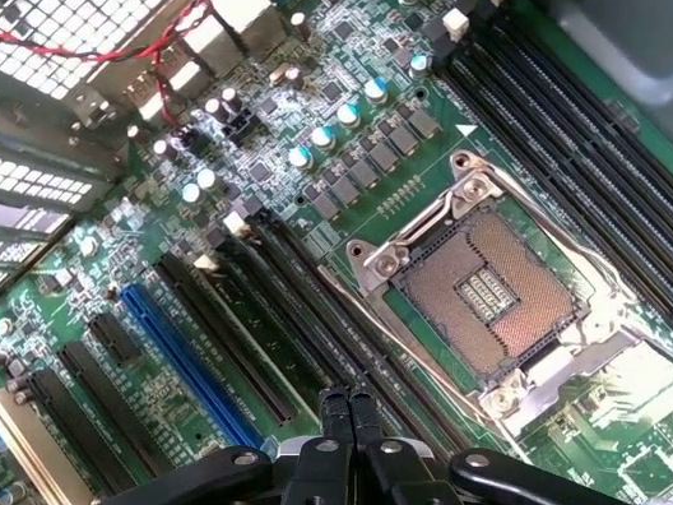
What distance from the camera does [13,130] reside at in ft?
0.540

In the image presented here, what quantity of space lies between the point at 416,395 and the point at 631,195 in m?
0.112

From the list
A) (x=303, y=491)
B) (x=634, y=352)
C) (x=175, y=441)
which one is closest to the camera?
(x=303, y=491)

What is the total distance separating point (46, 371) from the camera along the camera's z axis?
0.221 metres

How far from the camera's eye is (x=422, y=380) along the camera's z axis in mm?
205

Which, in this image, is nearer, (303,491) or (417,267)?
(303,491)

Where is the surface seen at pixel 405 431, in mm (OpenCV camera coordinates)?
(28, 72, 201)

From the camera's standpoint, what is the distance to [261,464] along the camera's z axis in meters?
0.098

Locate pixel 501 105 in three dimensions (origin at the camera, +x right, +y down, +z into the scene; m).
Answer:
(0.066, -0.059, 0.206)

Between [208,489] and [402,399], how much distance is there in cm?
12.7

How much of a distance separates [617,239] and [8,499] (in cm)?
28.5

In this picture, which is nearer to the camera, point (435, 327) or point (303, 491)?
point (303, 491)

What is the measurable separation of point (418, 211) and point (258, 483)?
5.42 inches

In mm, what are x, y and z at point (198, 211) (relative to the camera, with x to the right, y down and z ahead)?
(-61, -18, 220)

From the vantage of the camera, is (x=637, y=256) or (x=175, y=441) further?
(x=175, y=441)

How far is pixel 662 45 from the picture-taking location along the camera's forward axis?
0.175 m

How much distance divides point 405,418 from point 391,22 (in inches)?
6.45

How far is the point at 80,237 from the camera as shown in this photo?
22.7 centimetres

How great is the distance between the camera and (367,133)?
21.3cm

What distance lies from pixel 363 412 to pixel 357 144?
11.6 cm

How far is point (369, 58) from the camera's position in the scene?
0.703ft

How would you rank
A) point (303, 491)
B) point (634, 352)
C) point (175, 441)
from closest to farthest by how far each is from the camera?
point (303, 491), point (634, 352), point (175, 441)

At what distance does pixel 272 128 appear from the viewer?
0.218 metres
